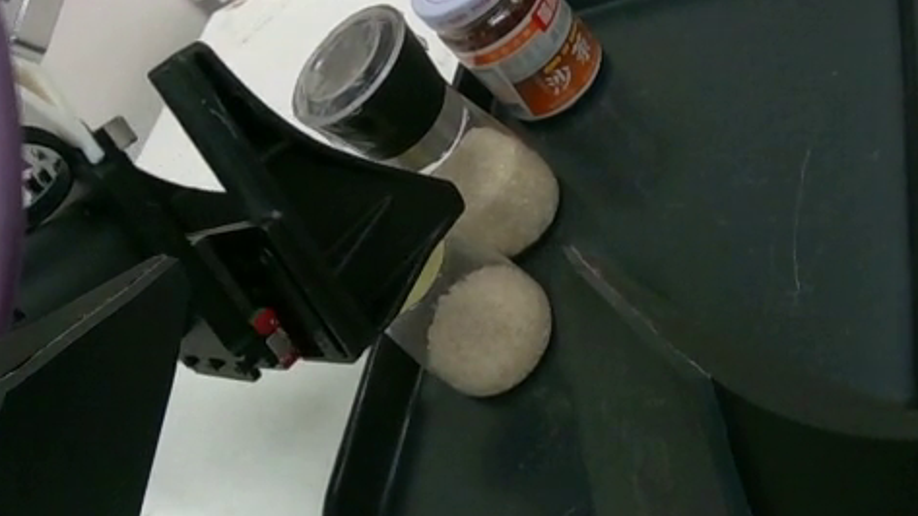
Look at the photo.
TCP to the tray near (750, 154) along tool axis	132 millimeters.
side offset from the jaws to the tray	159 millimeters right.
